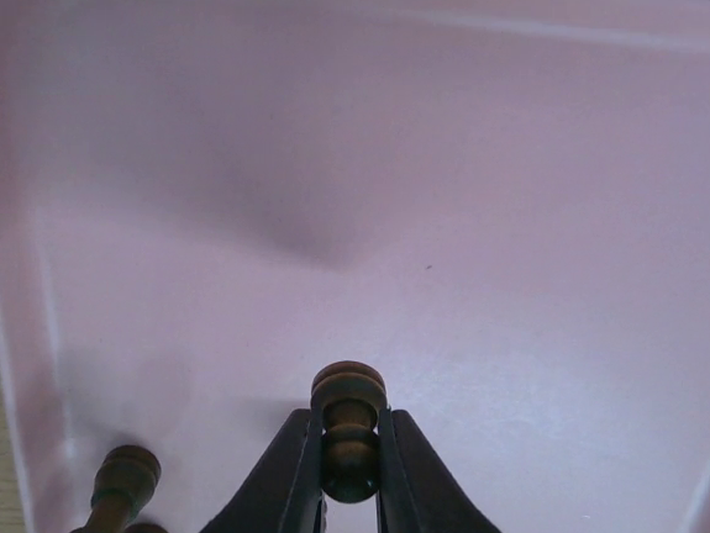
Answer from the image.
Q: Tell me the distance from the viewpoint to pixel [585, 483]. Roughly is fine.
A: roughly 0.16 m
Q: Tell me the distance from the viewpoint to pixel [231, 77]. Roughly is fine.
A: roughly 0.11 m
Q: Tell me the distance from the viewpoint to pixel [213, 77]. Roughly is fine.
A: roughly 0.11 m
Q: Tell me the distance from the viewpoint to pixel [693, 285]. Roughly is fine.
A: roughly 0.14 m
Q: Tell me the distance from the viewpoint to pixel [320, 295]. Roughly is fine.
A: roughly 0.13 m
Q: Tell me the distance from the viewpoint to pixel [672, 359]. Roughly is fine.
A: roughly 0.14 m
